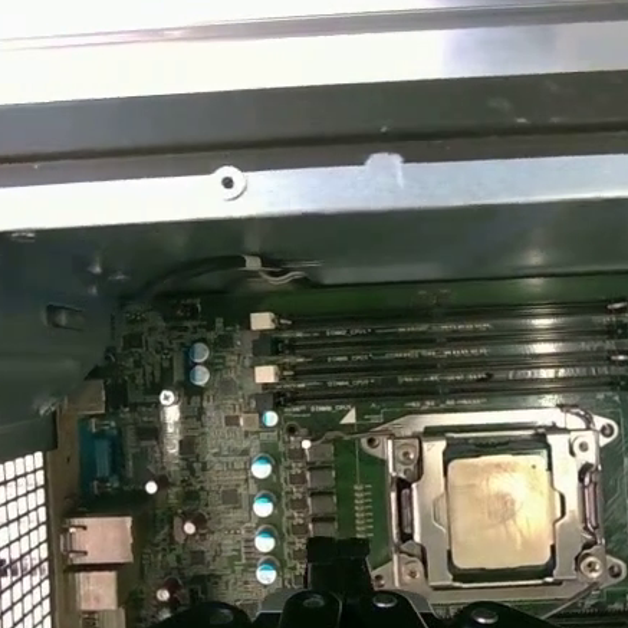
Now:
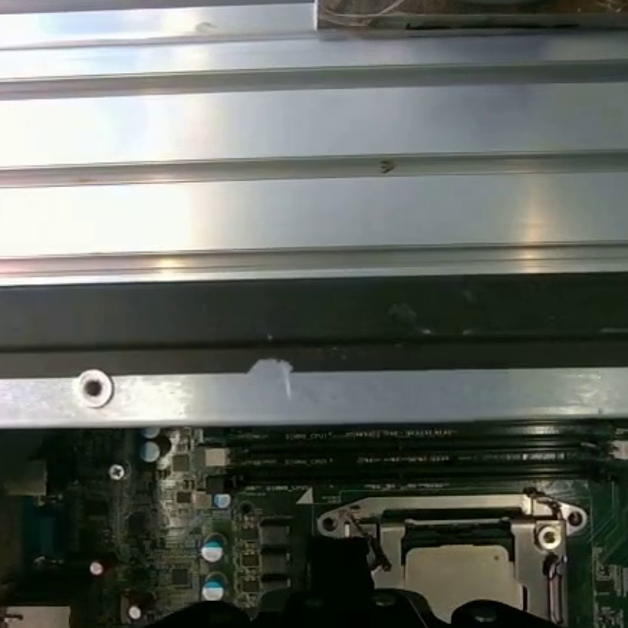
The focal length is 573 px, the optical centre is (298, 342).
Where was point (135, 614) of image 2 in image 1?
[190, 529]
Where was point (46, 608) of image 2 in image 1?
[109, 519]
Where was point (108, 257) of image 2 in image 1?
hidden
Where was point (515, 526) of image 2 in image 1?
[550, 437]
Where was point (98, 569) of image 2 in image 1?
[153, 488]
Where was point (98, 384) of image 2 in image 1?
[232, 179]
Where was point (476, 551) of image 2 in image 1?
[514, 460]
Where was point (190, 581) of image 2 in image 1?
[240, 501]
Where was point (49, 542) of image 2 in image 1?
[104, 465]
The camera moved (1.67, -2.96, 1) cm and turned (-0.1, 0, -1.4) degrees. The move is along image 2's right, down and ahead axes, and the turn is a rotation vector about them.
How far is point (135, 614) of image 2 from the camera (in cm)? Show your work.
Same point in image 1: (190, 529)
Lens distortion: small
Corrected for the turn = (190, 529) rotated by (0.1, 0, 1.4) degrees = (186, 525)
Disparity in y = 525 - 614 = -89 px
Pixels from centre = 525 - 342 = 183 px
Depth = (focal length * move down - pixels from centre * move ahead) / disparity = (573 * (-2.96) - 183 * 1) / (-89) = (-1696.08 - 183) / (-89) = -1879.08 / (-89) = 21.1 cm
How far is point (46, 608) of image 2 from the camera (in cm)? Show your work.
Same point in image 1: (109, 519)
Lens distortion: small
Corrected for the turn = (109, 519) rotated by (0.1, 0, 1.4) degrees = (105, 513)
Disparity in y = 513 - 608 = -95 px
Pixels from centre = 513 - 342 = 171 px
Depth = (focal length * move down - pixels from centre * move ahead) / disparity = (573 * (-2.96) - 171 * 1) / (-95) = (-1696.08 - 171) / (-95) = -1867.08 / (-95) = 19.7 cm
